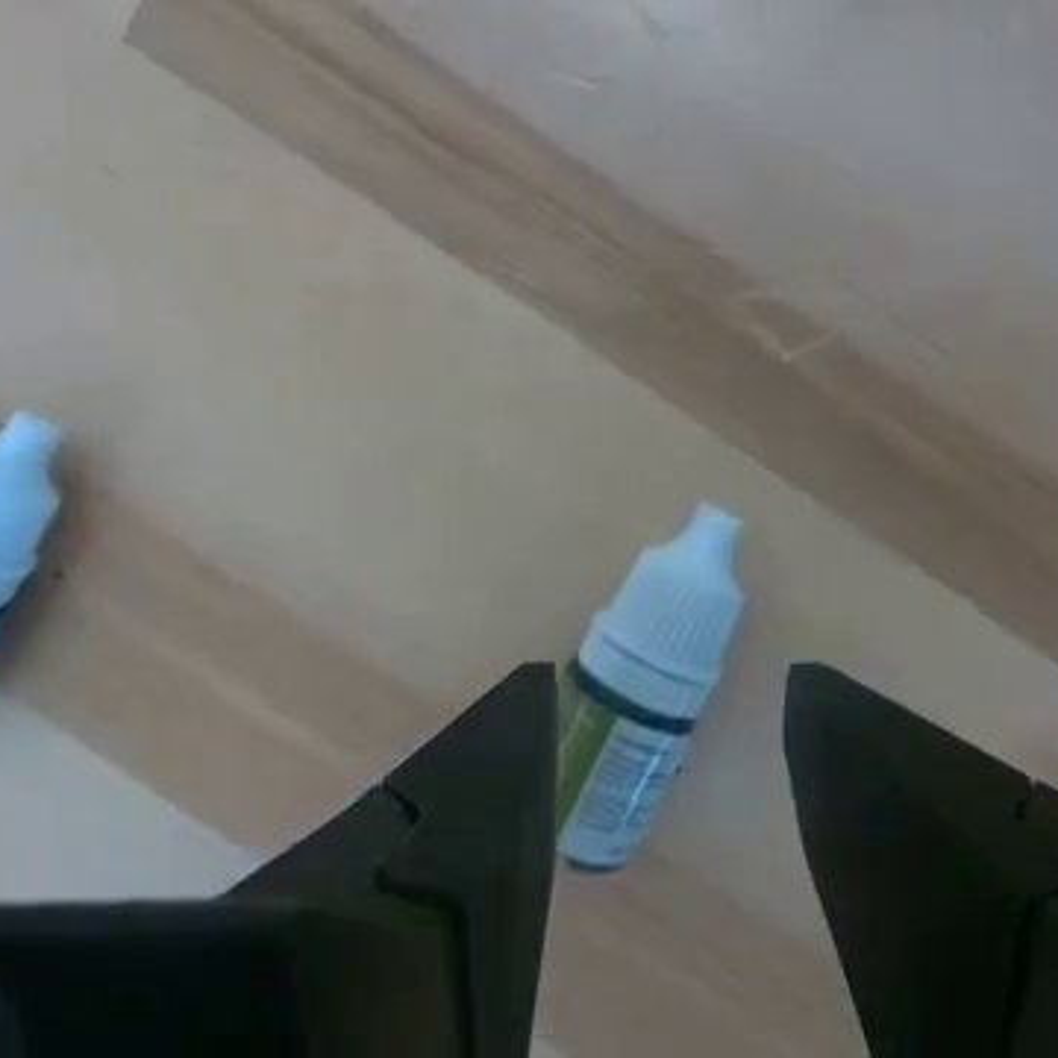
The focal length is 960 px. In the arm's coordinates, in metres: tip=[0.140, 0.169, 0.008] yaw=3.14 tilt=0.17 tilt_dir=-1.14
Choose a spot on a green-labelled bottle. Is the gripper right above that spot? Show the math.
Green-labelled bottle: at (639, 706)
Going straight down, the gripper lands at: (672, 664)
Gap right in the image ≈ -0.004 m
Gap up in the image ≈ -0.005 m
Image right, in the arm's axes = (cos(yaw), sin(yaw)) = (cos(3.14), sin(3.14)) = (-1.000, 0.002)
Image up, in the arm's axes = (-sin(yaw), cos(yaw)) = (-0.002, -1.000)
Move = gap right × image right + gap up × image up = -0.004 × (-1.000, 0.002) + (-0.005) × (-0.002, -1.000) = (0.004, 0.005) m
Target = tip + move = (0.140, 0.169) + (0.004, 0.005) = (0.144, 0.174) m
Length of the move = √(0.004² + 0.005²) = 0.006 m
Lined up (within 0.02 m)? 0.006 < 0.02, so yes
